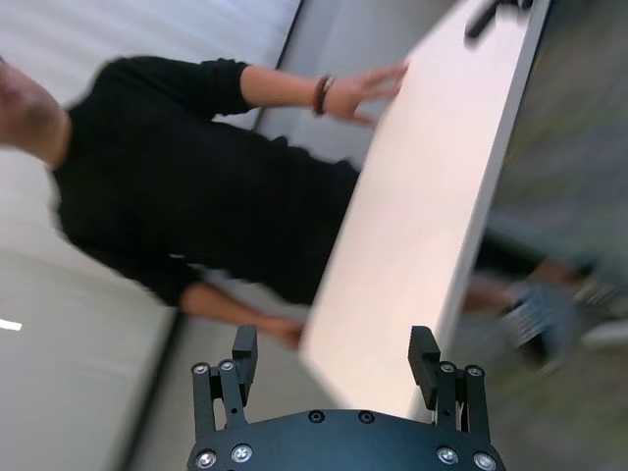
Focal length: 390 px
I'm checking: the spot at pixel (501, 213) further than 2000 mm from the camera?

No

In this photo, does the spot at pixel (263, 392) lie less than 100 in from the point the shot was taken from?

Yes

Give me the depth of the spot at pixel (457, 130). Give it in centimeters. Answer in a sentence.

The spot at pixel (457, 130) sits 45.1 cm from the camera.

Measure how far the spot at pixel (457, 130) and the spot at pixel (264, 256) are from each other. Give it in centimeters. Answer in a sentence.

Measured in 3D, the distance from the spot at pixel (457, 130) to the spot at pixel (264, 256) is 52.7 cm.

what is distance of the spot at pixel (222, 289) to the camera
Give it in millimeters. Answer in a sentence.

Relative to the camera, the spot at pixel (222, 289) sits at a depth of 966 mm.

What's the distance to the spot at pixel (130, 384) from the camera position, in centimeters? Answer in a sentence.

From where the picture was taken, the spot at pixel (130, 384) is about 125.6 cm away.

